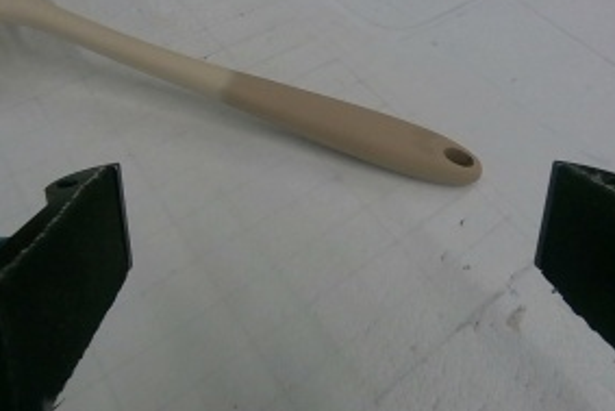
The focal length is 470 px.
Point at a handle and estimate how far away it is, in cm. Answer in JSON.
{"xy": [379, 138], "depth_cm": 20.4}
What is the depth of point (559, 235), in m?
0.091
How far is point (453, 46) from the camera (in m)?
0.265
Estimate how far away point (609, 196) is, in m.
0.079
